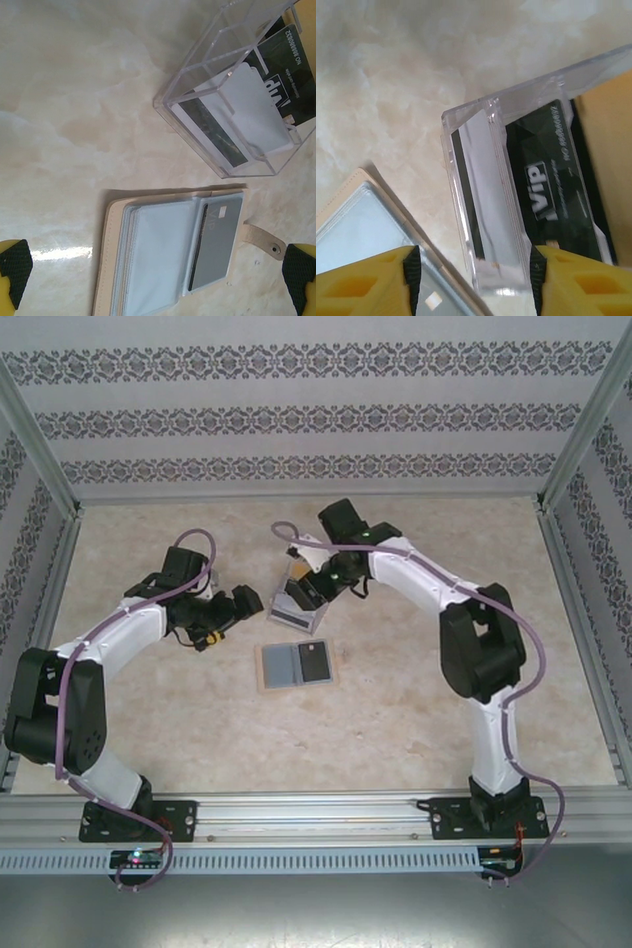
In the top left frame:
Question: What lateral offset separates the box at (176, 112) from the gripper's fingertips?
Answer: Right 13 mm.

Question: Which way is the snap strap at (265, 240), left or right of the gripper jaws?
Answer: Right.

Question: if the hand moves 300 mm straight ahead, does it still fall short of the snap strap at (265, 240)
True or false?
Answer: False.

